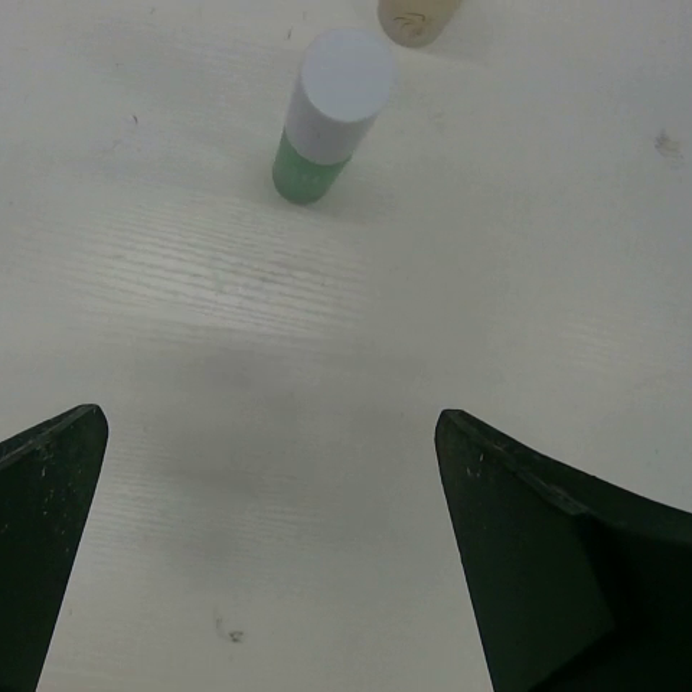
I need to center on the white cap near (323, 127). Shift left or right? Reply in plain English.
To grasp the white cap near (323, 127), the jaws have to slide right.
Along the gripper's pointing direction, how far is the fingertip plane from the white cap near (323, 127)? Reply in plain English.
For the fingertips to be even with the white cap near (323, 127), the arm must advance 9.5 cm.
